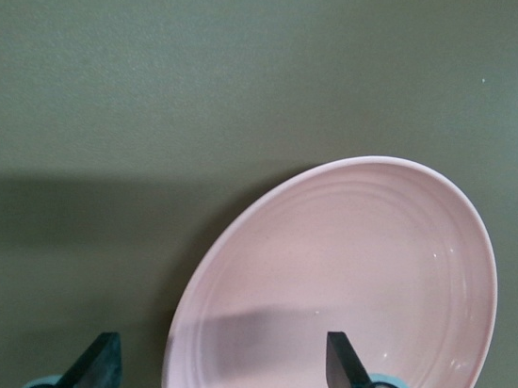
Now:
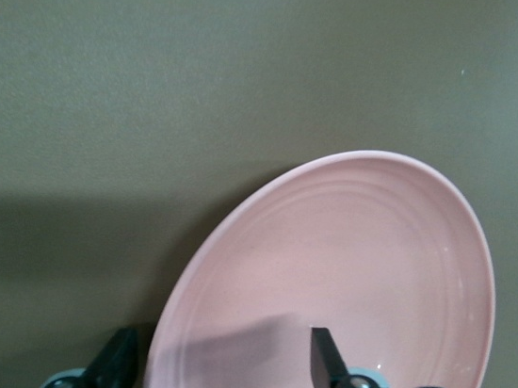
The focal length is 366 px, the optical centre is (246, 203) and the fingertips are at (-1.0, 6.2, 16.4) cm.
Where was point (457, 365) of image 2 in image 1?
[456, 360]
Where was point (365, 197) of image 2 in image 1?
[377, 198]
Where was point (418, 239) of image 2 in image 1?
[426, 240]
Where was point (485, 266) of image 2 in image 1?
[489, 270]
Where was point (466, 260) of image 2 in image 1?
[471, 262]
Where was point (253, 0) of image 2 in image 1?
[281, 12]
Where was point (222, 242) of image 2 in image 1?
[240, 232]
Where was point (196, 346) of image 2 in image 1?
[212, 321]
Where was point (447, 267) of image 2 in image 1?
[453, 268]
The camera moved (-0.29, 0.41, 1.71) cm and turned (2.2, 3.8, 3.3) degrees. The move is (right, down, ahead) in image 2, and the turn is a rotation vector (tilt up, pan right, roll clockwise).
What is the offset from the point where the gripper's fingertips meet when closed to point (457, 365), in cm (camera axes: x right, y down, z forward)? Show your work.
Match in image 1: (456, 360)
Lens distortion: small
Corrected for the turn = (456, 360) rotated by (-2.2, -3.8, -3.3) degrees = (437, 359)
Shift in x = 437 - 457 = -20 px
Pixels from centre = 437 - 246 = 191 px
Depth = (focal length * move right - pixels from centre * move ahead) / shift = (366 * (-0.29) - 191 * 1.71) / (-20) = (-106.14 - 326.61) / (-20) = -432.75 / (-20) = 21.6 cm
Right of the camera ~ 12.6 cm
Down from the camera ~ 9.7 cm
Offset = (right, down, depth) - fingertips = (12.6, 9.7, 21.6) - (-1.0, 6.2, 16.4) = (13.6, 3.5, 5.2) cm
Between the fingers? no
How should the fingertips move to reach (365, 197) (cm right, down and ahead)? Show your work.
Match in image 1: (377, 198)
Lens distortion: small
Corrected for the turn = (377, 198) rotated by (-2.2, -3.8, -3.3) degrees = (350, 205)
Shift in x = 350 - 365 = -15 px
Pixels from centre = 350 - 246 = 104 px
Depth = (focal length * move right - pixels from centre * move ahead) / shift = (366 * (-0.29) - 104 * 1.71) / (-15) = (-106.14 - 177.84) / (-15) = -283.98 / (-15) = 18.9 cm
Right of the camera = (x - centre x) * depth / focal length = (365 - 246) * 18.9 / 366 = 6.1 cm
Down from the camera = (y - centre y) * depth / focal length = (197 - 203) * 18.9 / 366 = -0.3 cm
Offset = (right, down, depth) - fingertips = (6.1, -0.3, 18.9) - (-1.0, 6.2, 16.4) = (7.1, -6.5, 2.5) cm
Between the fingers? no
